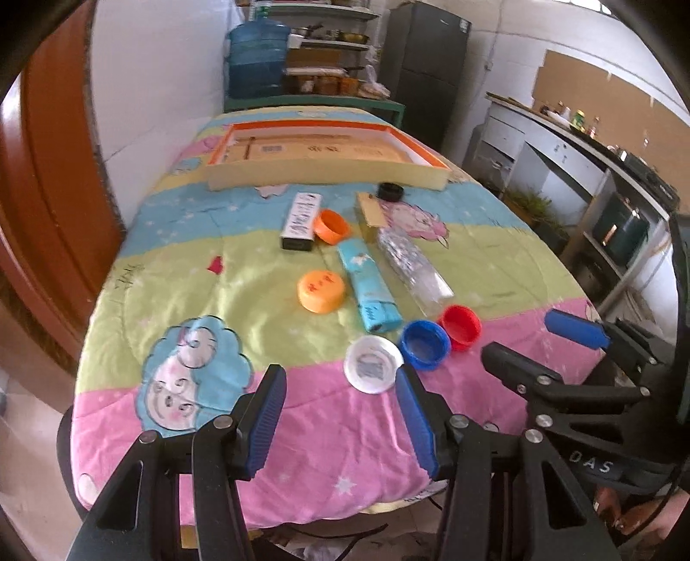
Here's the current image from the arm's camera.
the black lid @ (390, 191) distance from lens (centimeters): 28.1
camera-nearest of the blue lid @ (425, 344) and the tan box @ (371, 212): blue lid
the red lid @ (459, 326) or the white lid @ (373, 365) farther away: red lid
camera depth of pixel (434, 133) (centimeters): 194.1
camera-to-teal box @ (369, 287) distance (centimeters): 17.2
